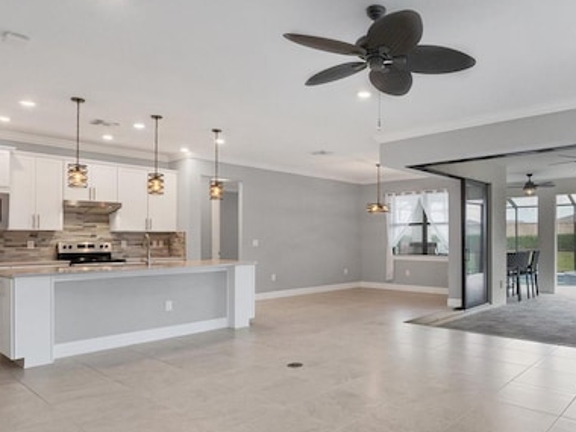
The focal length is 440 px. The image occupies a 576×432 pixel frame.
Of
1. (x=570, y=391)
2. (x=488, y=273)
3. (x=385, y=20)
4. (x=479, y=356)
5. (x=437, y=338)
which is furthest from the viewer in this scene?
(x=488, y=273)

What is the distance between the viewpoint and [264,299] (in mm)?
8767

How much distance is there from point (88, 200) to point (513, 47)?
6.20 m

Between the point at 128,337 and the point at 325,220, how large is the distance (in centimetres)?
559

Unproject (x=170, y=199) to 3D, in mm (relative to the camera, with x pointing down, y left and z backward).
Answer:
(-271, 1926, -7962)

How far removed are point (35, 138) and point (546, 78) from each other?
6823 mm

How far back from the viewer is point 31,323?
182 inches

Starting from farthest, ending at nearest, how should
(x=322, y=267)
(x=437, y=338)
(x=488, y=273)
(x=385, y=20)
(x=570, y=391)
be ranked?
(x=322, y=267)
(x=488, y=273)
(x=437, y=338)
(x=570, y=391)
(x=385, y=20)

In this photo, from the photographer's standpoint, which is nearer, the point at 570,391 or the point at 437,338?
the point at 570,391

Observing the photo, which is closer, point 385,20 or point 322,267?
point 385,20

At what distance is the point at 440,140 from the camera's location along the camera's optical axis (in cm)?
560

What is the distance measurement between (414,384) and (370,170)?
6.35 meters

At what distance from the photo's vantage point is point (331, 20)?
3.05 m

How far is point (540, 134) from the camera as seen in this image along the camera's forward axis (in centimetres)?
455

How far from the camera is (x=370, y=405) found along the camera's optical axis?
3100mm

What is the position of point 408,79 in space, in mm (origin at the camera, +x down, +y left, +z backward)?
(-936, -840, -2922)

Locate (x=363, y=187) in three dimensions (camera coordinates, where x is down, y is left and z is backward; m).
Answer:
(-0.72, -1.95, -10.81)

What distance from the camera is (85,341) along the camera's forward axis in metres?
5.10

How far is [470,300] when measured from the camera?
694 cm

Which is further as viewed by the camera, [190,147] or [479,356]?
[190,147]

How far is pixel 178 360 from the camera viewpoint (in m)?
4.62

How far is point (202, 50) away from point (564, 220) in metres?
11.3

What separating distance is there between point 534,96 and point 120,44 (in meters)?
3.88
